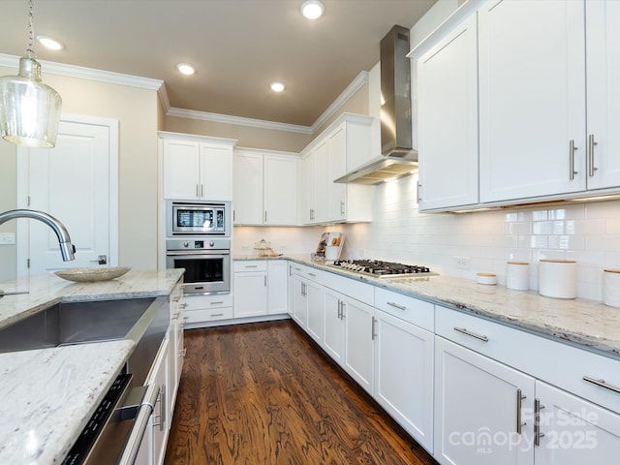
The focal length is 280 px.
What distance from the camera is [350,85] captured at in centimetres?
328

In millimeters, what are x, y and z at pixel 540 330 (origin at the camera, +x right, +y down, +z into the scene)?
(790, 338, 965)

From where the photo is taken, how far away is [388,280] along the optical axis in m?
1.87

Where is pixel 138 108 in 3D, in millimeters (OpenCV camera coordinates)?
(-1976, -1430, 3229)

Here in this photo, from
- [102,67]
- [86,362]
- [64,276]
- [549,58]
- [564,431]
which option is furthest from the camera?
[102,67]

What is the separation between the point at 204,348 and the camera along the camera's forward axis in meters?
3.00

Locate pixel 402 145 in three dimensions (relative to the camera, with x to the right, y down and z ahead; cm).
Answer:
(74, -70, 226)

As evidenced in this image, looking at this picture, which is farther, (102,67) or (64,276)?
(102,67)

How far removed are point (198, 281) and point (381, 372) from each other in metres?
2.57

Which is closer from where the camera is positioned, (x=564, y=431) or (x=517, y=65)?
(x=564, y=431)

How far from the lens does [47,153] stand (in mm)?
2939

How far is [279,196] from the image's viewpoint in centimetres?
420

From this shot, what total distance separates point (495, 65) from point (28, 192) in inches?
162

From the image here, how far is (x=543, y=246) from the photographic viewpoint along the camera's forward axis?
152 cm

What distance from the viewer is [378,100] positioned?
2.78 metres

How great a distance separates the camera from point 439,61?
1.80 meters

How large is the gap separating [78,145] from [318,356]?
337 cm

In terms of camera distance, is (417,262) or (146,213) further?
(146,213)

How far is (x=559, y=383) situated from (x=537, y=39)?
1412 mm

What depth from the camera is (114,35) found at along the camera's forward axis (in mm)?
2520

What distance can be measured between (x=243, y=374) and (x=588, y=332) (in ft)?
7.69

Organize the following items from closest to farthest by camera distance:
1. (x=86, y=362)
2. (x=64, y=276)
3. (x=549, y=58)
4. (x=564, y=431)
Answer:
(x=86, y=362), (x=564, y=431), (x=549, y=58), (x=64, y=276)

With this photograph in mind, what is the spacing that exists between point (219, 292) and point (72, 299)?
238 cm
